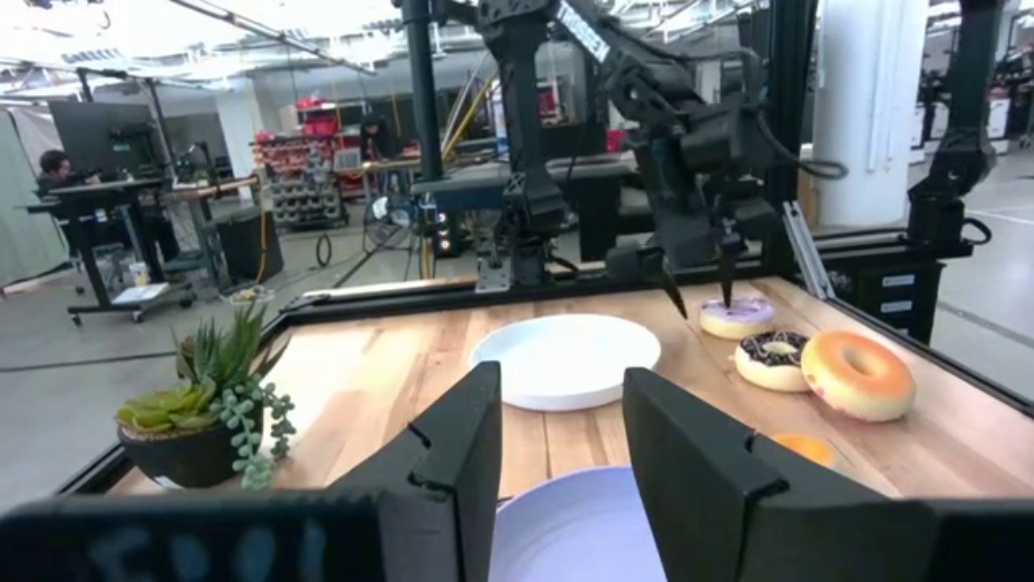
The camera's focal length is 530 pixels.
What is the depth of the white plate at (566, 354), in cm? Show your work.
True size ≈ 18.9 cm
Edges: (469, 362), (655, 362)
Size in the image = 655 - 469 = 186 px
Distance = focal length · true size / size in the image = 530 · 18.9 / 186 = 53.9 cm
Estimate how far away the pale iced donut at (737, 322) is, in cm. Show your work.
True size ≈ 7.6 cm
Edges: (700, 318), (773, 318)
Size in the image = 773 - 700 = 73 px
Distance = focal length · true size / size in the image = 530 · 7.6 / 73 = 55.2 cm
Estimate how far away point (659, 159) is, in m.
0.516
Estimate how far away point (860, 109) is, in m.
2.973
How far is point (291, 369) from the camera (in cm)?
61.2
